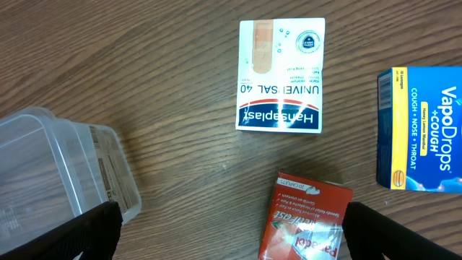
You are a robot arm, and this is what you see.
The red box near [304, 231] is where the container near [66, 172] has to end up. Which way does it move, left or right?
Right
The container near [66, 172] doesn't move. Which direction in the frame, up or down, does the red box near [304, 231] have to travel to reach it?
Up
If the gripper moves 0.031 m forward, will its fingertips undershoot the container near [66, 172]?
Yes
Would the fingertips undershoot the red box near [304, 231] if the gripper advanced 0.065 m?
Yes
